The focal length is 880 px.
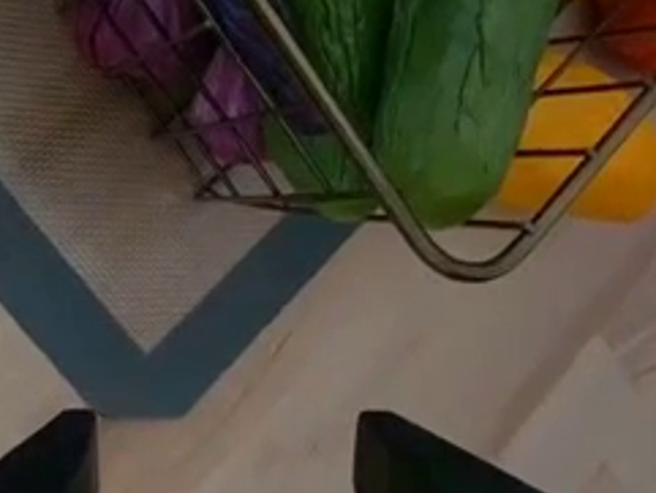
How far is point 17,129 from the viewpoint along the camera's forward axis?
271mm

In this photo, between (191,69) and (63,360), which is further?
(63,360)

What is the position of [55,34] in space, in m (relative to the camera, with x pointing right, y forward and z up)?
(-0.088, 0.280, 0.069)

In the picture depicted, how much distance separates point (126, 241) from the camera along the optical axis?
29.1 cm

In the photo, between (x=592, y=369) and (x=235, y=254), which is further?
(x=592, y=369)

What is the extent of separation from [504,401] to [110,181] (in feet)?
0.645

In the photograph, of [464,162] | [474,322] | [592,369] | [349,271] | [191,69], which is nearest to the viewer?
[464,162]

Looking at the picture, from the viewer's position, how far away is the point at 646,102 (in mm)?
241

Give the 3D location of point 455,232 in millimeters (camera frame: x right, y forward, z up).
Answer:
(50, 374, 5)

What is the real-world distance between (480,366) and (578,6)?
6.38 inches

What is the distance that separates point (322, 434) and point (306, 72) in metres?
0.185

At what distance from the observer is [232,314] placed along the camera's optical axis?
314mm

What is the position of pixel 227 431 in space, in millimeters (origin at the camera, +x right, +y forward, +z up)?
(-36, 310, -66)

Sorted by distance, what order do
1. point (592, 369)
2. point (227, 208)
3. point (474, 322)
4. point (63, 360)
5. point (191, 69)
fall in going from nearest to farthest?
1. point (191, 69)
2. point (63, 360)
3. point (227, 208)
4. point (474, 322)
5. point (592, 369)

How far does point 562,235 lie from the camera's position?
411mm

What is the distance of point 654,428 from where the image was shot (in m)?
0.442

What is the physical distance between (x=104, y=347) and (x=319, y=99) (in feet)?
0.453

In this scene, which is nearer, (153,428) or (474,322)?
(153,428)

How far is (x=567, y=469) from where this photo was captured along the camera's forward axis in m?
0.408

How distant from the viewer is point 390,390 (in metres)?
0.354

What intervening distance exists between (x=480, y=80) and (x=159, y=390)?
15.4cm

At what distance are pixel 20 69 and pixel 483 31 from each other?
14.8cm

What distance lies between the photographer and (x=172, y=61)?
0.255 metres
